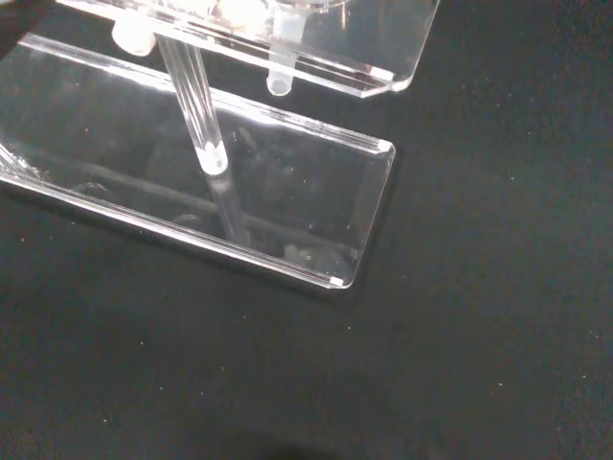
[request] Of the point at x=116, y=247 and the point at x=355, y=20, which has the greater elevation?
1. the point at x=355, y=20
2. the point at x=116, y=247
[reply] 1
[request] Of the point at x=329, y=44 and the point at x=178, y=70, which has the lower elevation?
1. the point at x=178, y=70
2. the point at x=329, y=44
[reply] 1
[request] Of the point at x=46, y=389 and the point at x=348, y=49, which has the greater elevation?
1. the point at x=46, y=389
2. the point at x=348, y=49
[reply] 2
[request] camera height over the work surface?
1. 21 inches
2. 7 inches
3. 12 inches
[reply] 3
